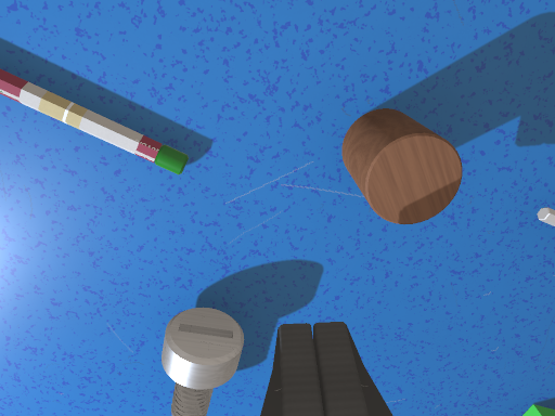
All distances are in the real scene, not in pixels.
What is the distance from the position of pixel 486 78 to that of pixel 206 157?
123 millimetres

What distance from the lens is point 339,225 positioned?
0.637 ft

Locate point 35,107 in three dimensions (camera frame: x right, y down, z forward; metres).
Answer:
(-0.093, -0.038, 0.154)

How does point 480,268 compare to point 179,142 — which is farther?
point 480,268

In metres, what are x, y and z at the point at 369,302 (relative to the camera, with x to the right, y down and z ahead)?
(0.049, 0.051, 0.216)

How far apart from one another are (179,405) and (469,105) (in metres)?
0.200

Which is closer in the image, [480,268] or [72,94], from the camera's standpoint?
[72,94]

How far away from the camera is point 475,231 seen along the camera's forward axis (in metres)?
0.200

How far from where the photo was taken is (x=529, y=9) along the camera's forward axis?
15.7 cm

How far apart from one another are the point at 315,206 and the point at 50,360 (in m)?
0.169

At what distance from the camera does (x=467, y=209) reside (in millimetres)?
195

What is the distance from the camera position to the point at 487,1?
155 mm

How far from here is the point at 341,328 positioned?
0.123 m

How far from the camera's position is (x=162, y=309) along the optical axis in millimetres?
209

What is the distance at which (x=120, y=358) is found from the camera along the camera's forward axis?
0.222m

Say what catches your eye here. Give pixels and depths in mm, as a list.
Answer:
- cylinder (401,166): 138 mm
- pencil (91,122): 157 mm
- bolt (199,356): 178 mm

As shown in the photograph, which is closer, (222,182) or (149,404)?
(222,182)

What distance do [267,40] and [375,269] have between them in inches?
4.81
